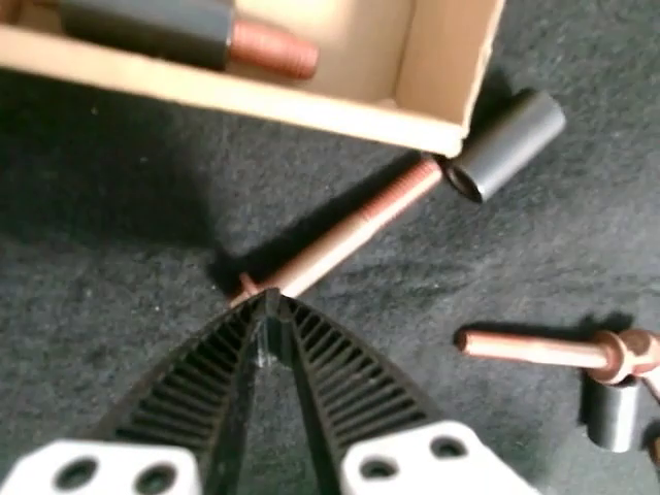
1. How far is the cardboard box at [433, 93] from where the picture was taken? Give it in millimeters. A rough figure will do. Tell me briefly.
About 116 mm.
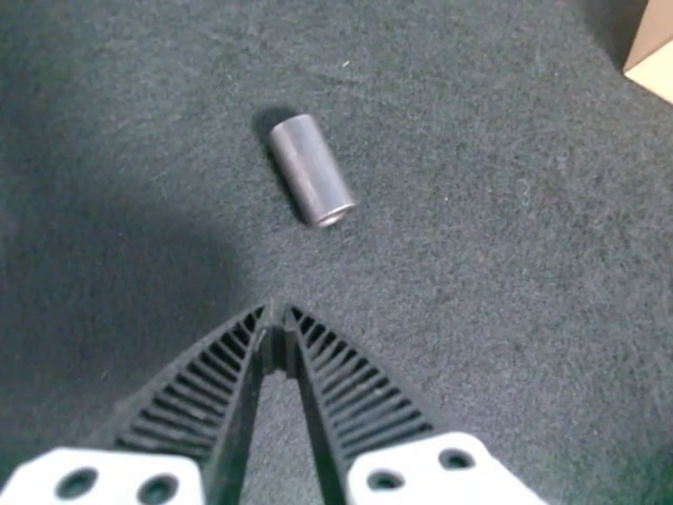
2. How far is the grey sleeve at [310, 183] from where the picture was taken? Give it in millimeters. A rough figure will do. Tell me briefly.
About 143 mm.
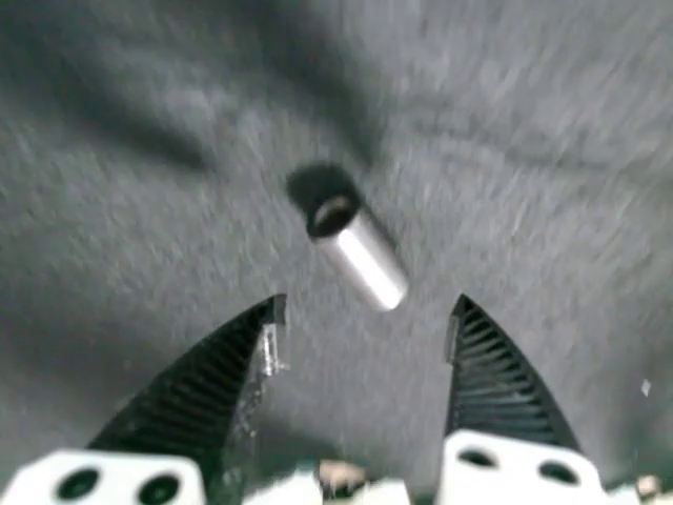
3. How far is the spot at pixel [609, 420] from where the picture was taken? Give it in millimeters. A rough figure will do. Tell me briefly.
About 222 mm.
